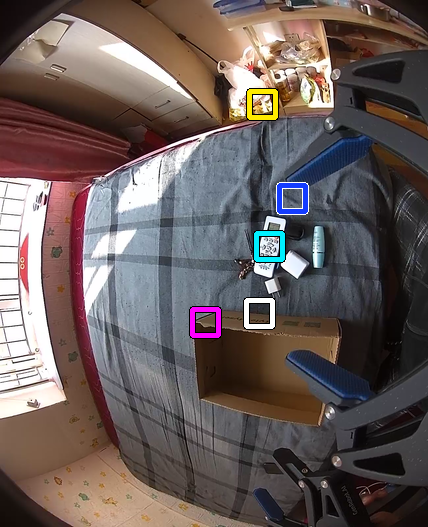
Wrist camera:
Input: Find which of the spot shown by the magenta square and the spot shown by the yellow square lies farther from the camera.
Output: spot shown by the yellow square
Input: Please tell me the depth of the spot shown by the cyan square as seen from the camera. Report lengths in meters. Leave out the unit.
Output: 0.442
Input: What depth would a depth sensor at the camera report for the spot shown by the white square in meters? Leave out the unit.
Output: 0.471
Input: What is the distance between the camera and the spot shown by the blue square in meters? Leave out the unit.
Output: 0.421
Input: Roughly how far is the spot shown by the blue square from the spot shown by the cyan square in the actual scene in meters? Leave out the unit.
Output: 0.123
